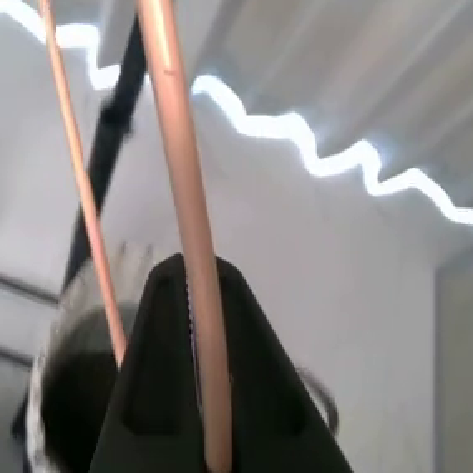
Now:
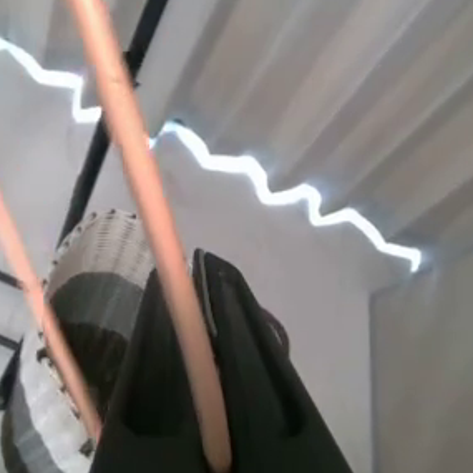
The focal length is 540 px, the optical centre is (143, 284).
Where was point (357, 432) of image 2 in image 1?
[416, 430]
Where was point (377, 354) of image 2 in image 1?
[441, 339]
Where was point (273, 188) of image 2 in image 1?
[322, 153]
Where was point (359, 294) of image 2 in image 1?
[422, 269]
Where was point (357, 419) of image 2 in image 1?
[416, 415]
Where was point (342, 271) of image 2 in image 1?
[403, 243]
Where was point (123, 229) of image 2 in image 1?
[138, 263]
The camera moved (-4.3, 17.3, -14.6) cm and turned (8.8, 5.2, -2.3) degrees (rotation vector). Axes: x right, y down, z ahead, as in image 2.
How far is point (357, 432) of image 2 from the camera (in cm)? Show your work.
In image 1: (416, 430)
Lens distortion: small
Without the rotation = (416, 430) rotated by (-8.8, -5.2, 2.3) degrees = (362, 526)
Shift in y = 526 − 432 = 94 px
Pixels from centre = 526 − 284 = 242 px
Depth = (focal length × move down − pixels from centre × move ahead) ÷ shift = (540 × 17.3 − 242 × (-14.6)) ÷ 94 = (9342 − (-3533.2)) ÷ 94 = 12875.2 ÷ 94 = 137.0 cm
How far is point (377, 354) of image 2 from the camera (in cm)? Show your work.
In image 1: (441, 339)
Lens distortion: small
Without the rotation = (441, 339) rotated by (-8.8, -5.2, 2.3) degrees = (383, 431)
Shift in y = 431 − 354 = 77 px
Pixels from centre = 431 − 284 = 147 px
Depth = (focal length × move down − pixels from centre × move ahead) ÷ shift = (540 × 17.3 − 147 × (-14.6)) ÷ 77 = (9342 − (-2146.2)) ÷ 77 = 11488.2 ÷ 77 = 149.2 cm
